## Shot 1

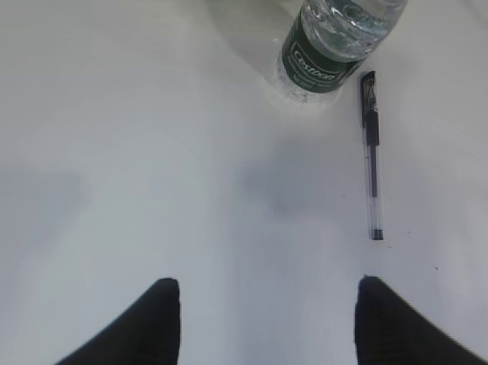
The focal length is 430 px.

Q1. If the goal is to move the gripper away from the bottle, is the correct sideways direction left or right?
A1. left

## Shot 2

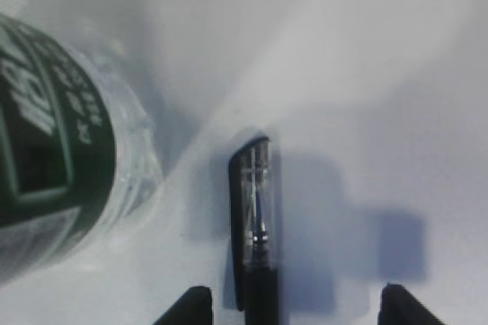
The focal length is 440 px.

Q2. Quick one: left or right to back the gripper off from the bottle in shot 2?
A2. right

